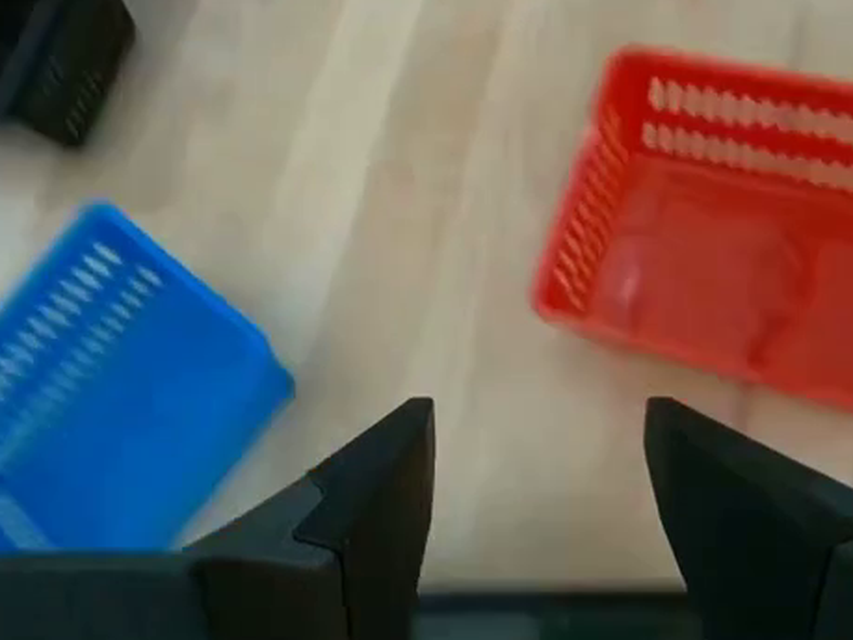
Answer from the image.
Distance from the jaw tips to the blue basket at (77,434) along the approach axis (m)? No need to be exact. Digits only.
0.16
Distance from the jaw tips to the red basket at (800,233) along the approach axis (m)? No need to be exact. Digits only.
0.16
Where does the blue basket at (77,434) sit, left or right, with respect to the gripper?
left
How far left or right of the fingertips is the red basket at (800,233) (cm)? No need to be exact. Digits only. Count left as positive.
-12
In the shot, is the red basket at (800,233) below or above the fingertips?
above
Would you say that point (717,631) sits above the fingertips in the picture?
no
